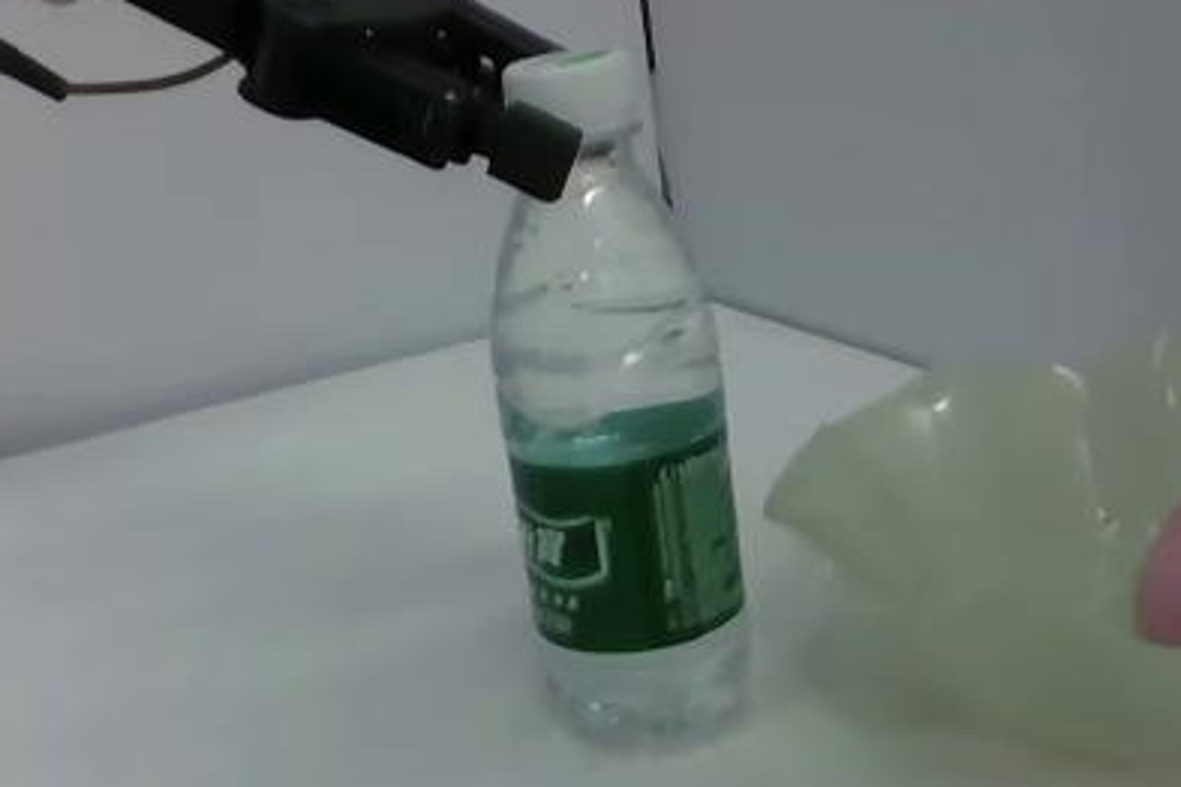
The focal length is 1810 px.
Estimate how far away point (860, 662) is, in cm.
53.5
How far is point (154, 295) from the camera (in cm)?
87.6
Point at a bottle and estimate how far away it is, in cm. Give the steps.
Pixel: (602, 322)
Edges: (566, 56), (658, 747)
Apparent size = √((658 − 566)² + (747 − 56)²) = 697 px
Actual size ≈ 18.1 cm
Depth = focal length × actual size / apparent size = 1810 × 18.1 / 697 = 47.0 cm
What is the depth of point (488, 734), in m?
0.524
